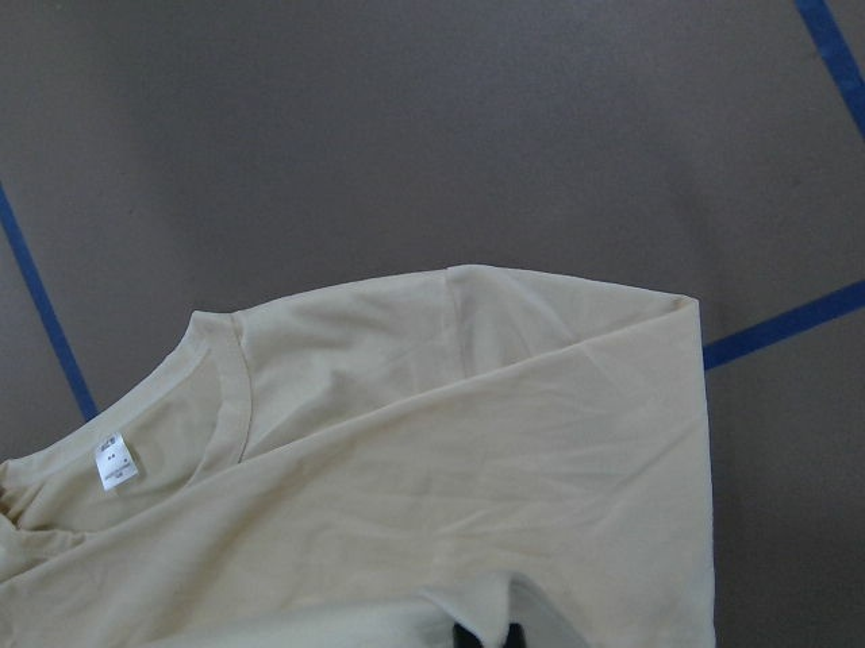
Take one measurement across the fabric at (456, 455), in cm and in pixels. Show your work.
Physical size ≈ 35.3 cm
Endpoints: (30, 455), (707, 456)
Apparent size = √((707 − 30)² + (456 − 455)²) = 677 px
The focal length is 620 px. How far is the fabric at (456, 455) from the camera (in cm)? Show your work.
Depth = focal length × physical size / apparent size = 620 × 35.3 / 677 = 32.3 cm
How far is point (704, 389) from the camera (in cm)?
26.9
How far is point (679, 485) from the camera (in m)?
0.27
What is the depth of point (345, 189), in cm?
30.3
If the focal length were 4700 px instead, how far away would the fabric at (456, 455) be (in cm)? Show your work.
Depth = focal length × physical size / apparent size = 4700 × 35.3 / 677 = 245.1 cm
